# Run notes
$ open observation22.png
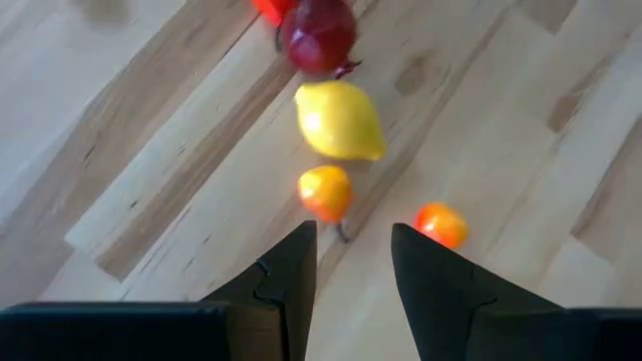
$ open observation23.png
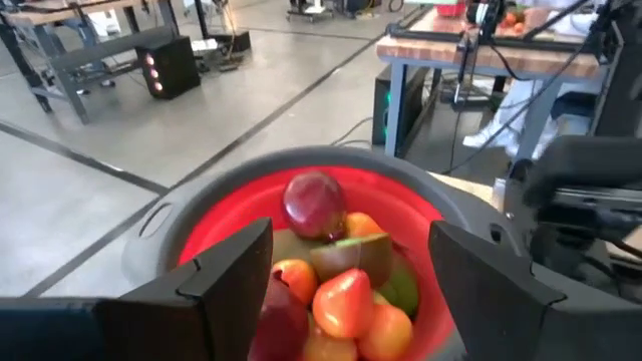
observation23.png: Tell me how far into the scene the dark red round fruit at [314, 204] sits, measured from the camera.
21 cm, roughly.
